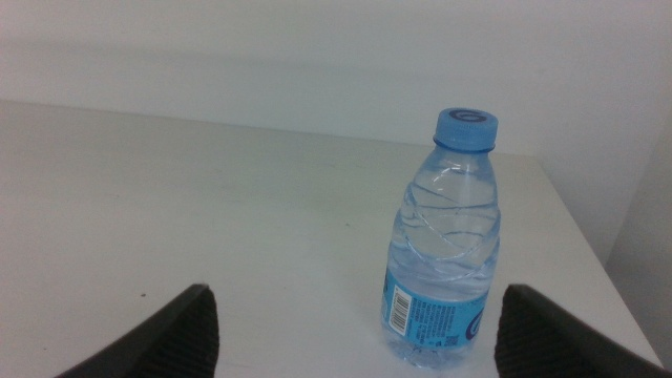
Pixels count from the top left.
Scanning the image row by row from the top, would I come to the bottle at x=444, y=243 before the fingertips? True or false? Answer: True.
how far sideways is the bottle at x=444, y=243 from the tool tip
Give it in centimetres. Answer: Right 5.4 cm.
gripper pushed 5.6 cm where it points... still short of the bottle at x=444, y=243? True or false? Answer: True.
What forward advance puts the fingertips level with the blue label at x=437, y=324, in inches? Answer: 5.3 in.
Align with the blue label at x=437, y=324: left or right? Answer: Right.
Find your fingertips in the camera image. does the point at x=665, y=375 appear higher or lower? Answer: Lower.
